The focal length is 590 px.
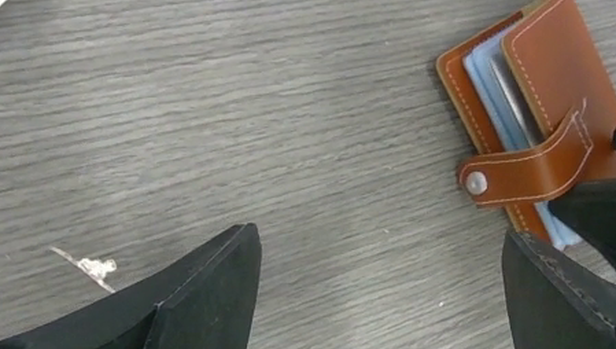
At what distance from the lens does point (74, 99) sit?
201mm

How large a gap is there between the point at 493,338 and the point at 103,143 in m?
0.171

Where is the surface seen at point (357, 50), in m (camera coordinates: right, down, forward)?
(0.020, -0.049, 0.232)

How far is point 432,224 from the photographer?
23.9cm

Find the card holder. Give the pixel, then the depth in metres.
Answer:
(542,85), 0.217 metres

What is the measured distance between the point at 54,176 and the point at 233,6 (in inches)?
3.27

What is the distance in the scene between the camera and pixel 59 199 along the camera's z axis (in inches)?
7.80

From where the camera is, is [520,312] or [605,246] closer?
[520,312]

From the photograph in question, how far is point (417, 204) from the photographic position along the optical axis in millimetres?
237

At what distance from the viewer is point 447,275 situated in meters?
0.240

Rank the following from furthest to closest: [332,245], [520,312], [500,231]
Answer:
[500,231] > [332,245] > [520,312]

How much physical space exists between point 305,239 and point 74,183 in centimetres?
7.9

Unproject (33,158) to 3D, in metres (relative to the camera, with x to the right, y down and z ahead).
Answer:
(-0.084, -0.005, 0.197)

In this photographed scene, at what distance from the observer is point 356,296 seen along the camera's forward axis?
228 millimetres

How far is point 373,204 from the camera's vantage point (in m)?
0.231

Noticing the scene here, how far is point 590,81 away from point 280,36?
130 millimetres

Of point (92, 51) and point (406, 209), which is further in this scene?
point (406, 209)

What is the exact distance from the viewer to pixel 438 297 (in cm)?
23.9
